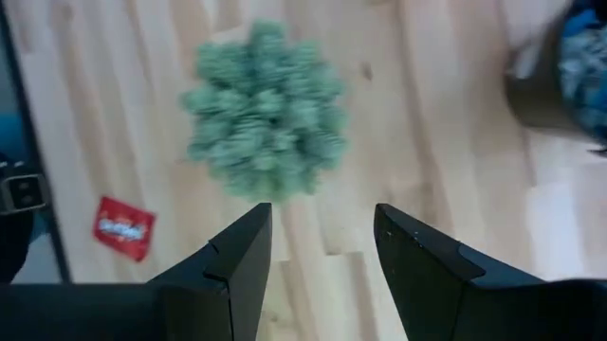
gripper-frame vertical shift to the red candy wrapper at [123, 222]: 0.152 meters down.
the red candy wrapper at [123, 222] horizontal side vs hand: Left.
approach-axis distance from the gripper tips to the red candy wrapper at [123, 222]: 0.258 meters.
